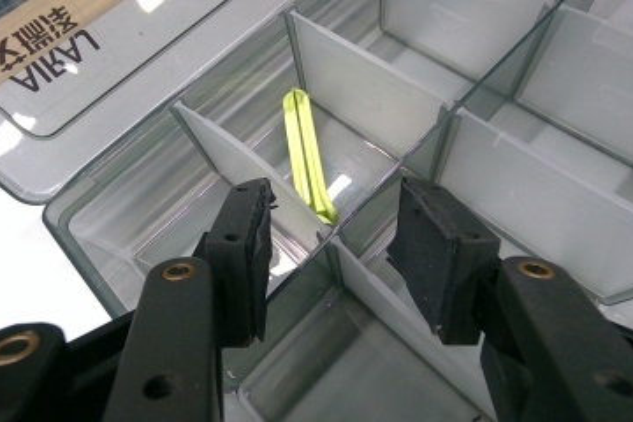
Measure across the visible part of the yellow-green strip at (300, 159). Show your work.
Physical size ≈ 1.0 cm
Endpoints: (290, 162), (319, 155)
Size in pixels = √((319 − 290)² + (162 − 155)²) = 30 px
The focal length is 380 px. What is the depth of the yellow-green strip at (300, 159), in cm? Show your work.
Distance = focal length × physical size / size in pixels = 380 × 1.0 / 30 = 12.7 cm
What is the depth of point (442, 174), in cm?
12.7
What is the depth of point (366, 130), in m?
0.145
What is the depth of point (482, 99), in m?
0.115
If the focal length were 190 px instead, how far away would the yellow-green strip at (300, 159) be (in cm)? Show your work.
Distance = focal length × physical size / size in pixels = 190 × 1.0 / 30 = 6.3 cm
